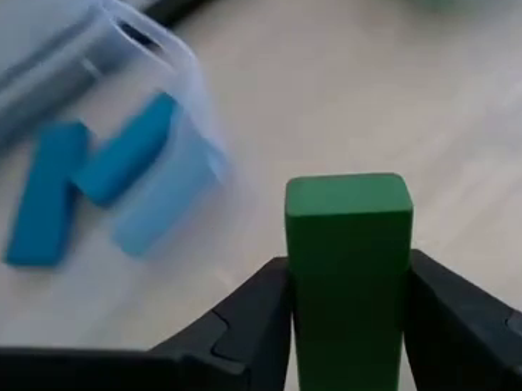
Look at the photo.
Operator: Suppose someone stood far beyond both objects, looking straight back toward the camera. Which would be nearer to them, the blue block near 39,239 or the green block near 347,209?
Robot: The blue block.
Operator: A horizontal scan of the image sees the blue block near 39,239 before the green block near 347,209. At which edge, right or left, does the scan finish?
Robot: Right.
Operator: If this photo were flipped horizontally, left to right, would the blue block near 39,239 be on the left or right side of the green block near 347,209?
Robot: Right.
